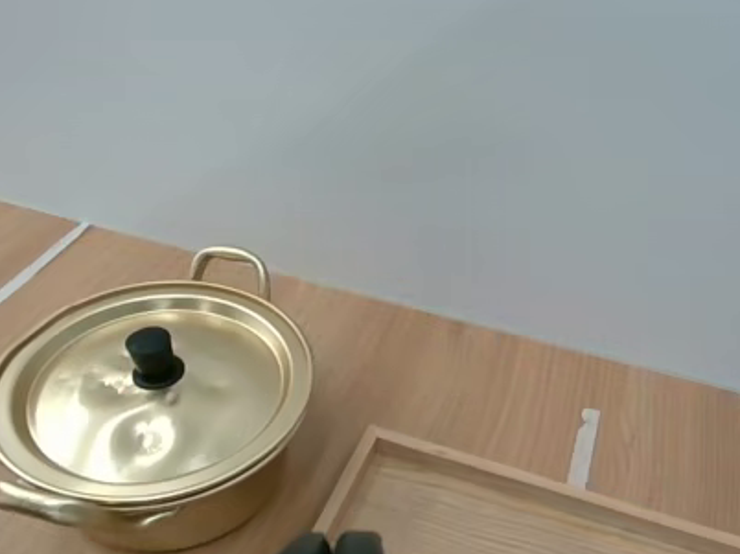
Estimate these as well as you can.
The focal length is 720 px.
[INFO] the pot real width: 15.8 centimetres.
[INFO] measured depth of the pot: 36.1 centimetres.
